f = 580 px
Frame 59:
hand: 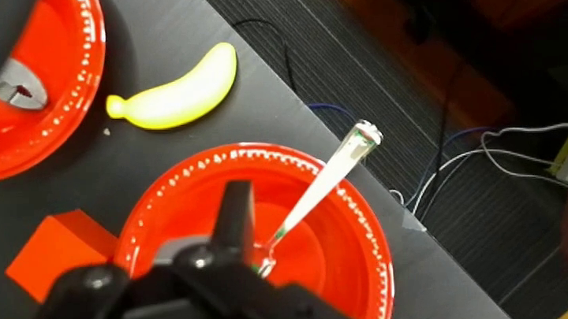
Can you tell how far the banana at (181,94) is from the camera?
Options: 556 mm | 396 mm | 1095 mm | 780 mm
396 mm
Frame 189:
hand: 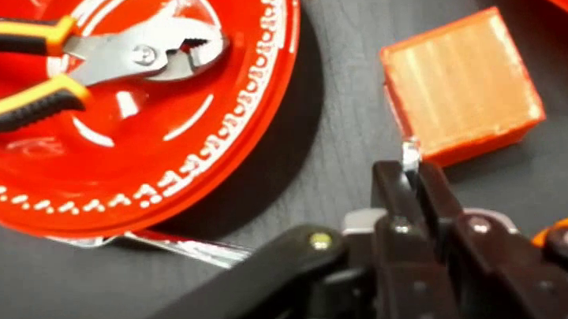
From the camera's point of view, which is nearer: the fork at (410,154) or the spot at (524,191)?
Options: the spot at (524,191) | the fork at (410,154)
the fork at (410,154)
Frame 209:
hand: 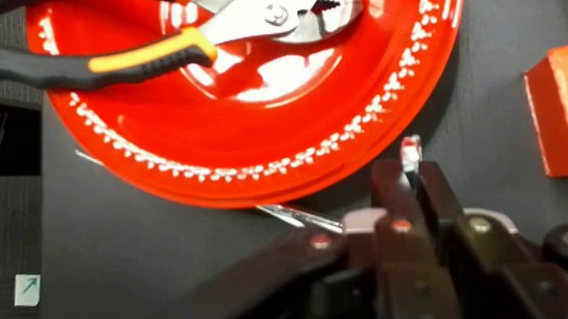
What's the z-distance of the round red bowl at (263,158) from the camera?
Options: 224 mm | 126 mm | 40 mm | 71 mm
224 mm
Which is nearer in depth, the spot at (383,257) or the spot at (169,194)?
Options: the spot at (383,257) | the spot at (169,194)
the spot at (383,257)
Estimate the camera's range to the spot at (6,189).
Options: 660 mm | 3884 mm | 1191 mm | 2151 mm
1191 mm
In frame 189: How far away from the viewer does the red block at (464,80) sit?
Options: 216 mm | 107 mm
216 mm
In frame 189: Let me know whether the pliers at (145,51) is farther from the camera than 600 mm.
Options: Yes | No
No
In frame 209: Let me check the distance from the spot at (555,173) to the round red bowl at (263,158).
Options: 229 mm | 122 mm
122 mm
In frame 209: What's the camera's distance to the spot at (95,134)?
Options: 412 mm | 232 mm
232 mm
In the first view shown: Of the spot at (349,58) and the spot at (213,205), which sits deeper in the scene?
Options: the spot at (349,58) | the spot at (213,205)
the spot at (349,58)
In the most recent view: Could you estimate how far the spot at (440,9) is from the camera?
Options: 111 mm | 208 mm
208 mm
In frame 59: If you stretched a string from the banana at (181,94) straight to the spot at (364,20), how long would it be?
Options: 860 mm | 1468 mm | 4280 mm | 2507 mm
860 mm
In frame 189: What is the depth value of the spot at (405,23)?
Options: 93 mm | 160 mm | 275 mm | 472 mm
275 mm
